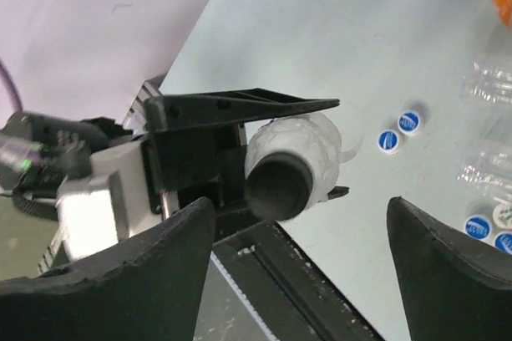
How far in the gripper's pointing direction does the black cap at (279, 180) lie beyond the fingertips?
It's 1.5 centimeters.
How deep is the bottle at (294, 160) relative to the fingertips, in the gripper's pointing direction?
Around 2.5 centimeters forward.
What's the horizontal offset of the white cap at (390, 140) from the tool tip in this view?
Looks like 11.6 centimeters right.
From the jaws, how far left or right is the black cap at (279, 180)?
From here, 0.9 centimeters left.
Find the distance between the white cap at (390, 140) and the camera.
Around 46.5 centimeters.
